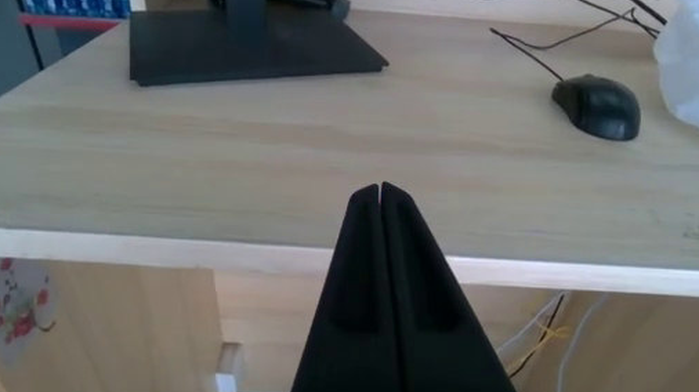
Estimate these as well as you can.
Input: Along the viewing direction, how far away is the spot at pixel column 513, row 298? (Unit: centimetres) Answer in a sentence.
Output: Looking through the camera, the spot at pixel column 513, row 298 is about 90.4 cm away.
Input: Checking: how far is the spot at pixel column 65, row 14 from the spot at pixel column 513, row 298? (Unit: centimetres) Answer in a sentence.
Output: The spot at pixel column 65, row 14 and the spot at pixel column 513, row 298 are 133.7 cm apart.
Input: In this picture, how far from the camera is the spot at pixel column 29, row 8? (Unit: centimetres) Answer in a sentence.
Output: The spot at pixel column 29, row 8 lies at roughly 120.9 cm from the camera.
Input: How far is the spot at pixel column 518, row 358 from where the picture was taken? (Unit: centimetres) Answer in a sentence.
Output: The spot at pixel column 518, row 358 appears at a camera distance of 101.0 cm.
